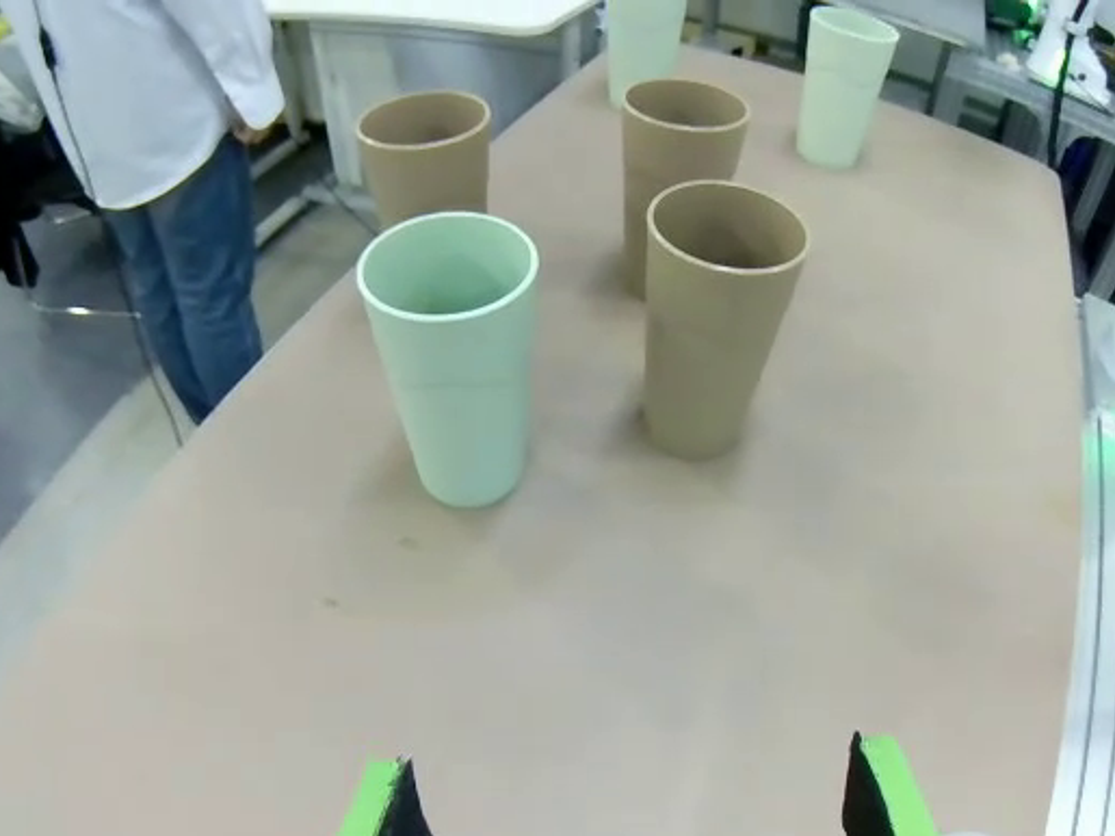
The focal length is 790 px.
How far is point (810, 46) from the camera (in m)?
0.63
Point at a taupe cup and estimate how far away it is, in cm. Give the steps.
Location: (698, 345)
Edge pixels: (648, 318), (780, 321)
Size in pixels = √((780 − 648)² + (321 − 318)²) = 132 px
True size ≈ 7.3 cm
Distance from the camera = focal length × true size / size in pixels = 790 × 7.3 / 132 = 43.7 cm
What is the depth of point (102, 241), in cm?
218.5
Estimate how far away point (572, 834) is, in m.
0.37
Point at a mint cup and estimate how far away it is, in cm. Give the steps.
Location: (449, 280)
Edge pixels: (382, 359), (529, 359)
Size in pixels = 529 − 382 = 147 px
True size ≈ 7.5 cm
Distance from the camera = focal length × true size / size in pixels = 790 × 7.5 / 147 = 40.3 cm
